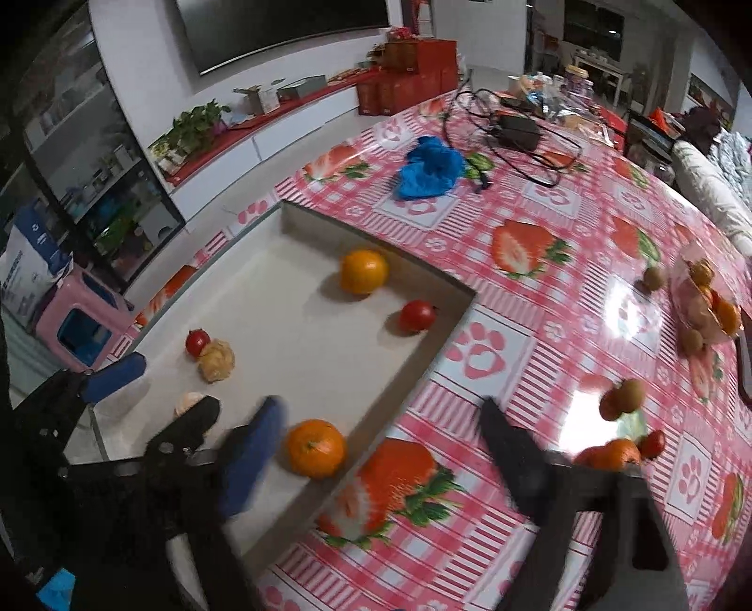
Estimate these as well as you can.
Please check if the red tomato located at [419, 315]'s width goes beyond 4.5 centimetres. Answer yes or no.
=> no
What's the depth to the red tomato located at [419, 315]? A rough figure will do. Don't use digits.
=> twenty centimetres
